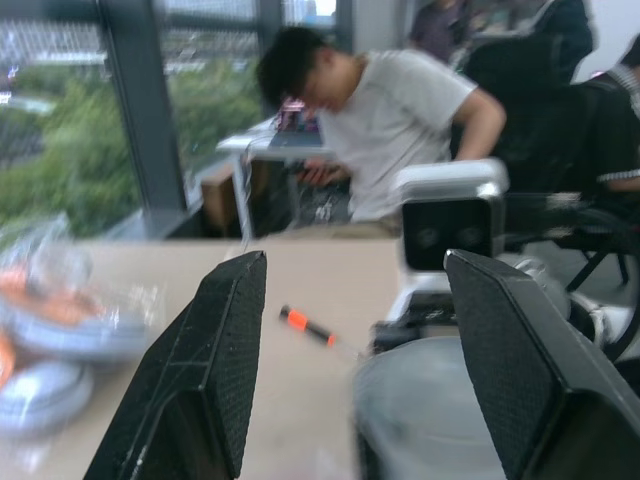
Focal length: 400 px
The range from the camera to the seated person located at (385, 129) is 107.2cm.
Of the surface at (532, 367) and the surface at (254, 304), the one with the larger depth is the surface at (254, 304).
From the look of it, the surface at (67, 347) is 38.6cm from the camera.
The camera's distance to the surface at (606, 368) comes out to 5.9cm.
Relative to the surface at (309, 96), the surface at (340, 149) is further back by 16.0cm.
